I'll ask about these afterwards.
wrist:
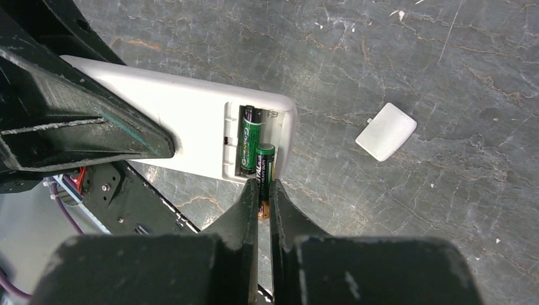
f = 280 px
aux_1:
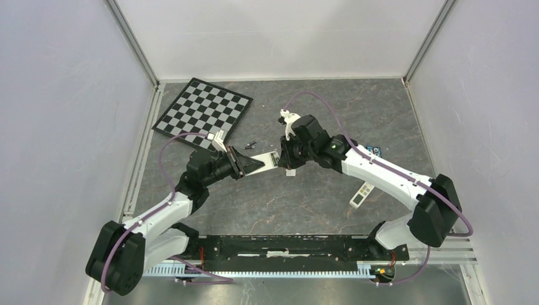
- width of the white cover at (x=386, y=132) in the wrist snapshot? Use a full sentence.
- The width across the white cover at (x=386, y=132) in the wrist snapshot works out to 4.9 centimeters.
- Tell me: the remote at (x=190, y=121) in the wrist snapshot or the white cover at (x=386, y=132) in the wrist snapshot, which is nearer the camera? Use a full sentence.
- Of the remote at (x=190, y=121) in the wrist snapshot and the white cover at (x=386, y=132) in the wrist snapshot, the one in front from the camera's view is the remote.
